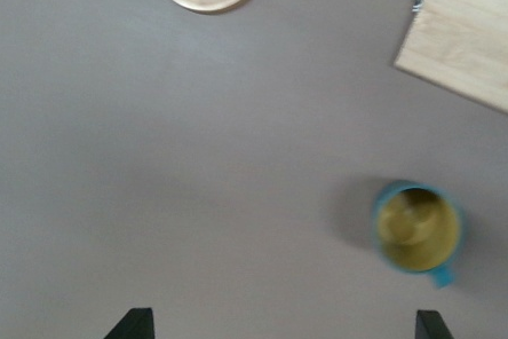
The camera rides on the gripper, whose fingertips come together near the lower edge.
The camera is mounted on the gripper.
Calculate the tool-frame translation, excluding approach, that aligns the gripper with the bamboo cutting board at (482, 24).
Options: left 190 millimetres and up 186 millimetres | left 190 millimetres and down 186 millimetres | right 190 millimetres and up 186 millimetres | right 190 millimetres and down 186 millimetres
right 190 millimetres and up 186 millimetres

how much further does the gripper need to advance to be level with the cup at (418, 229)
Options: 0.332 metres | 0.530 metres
0.332 metres

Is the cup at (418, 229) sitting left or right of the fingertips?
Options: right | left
right

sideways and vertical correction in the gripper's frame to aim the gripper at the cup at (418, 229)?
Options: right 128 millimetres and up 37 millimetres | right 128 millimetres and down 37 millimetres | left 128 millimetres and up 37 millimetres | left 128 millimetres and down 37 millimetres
right 128 millimetres and down 37 millimetres

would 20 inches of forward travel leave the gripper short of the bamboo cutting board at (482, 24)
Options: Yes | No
No

